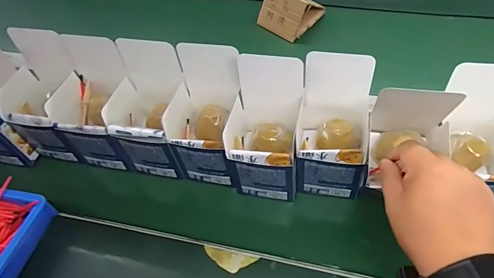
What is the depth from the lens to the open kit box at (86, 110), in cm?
48.9
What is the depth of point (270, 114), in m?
0.396
